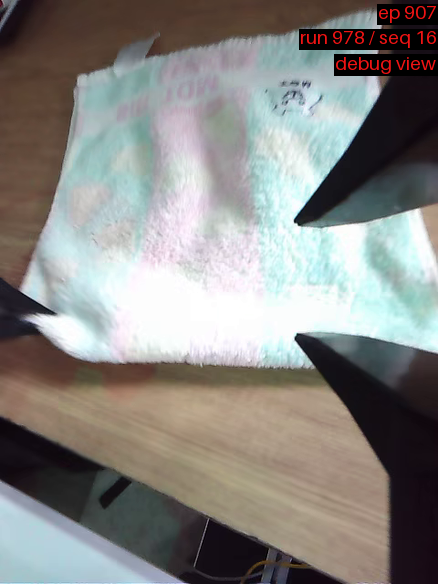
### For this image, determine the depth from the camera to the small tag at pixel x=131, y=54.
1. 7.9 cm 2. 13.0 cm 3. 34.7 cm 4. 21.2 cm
3.

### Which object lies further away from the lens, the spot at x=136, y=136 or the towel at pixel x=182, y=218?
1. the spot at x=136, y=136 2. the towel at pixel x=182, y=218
1.

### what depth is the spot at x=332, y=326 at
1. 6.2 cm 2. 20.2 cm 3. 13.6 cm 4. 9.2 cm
2.

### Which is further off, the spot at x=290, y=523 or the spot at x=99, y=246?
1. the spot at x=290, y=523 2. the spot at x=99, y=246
2.

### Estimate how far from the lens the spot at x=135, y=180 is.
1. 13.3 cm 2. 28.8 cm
2.

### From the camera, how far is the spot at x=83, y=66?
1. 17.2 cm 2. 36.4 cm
2.

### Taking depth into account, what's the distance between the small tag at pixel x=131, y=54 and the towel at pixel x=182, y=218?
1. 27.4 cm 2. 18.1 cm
2.

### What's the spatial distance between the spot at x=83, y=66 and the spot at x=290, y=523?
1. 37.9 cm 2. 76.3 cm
1.

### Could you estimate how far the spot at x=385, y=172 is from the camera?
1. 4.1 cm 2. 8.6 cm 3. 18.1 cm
2.

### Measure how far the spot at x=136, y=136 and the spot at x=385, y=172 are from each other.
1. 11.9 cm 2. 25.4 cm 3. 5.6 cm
2.

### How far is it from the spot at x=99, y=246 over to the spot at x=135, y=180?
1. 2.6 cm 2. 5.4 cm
2.

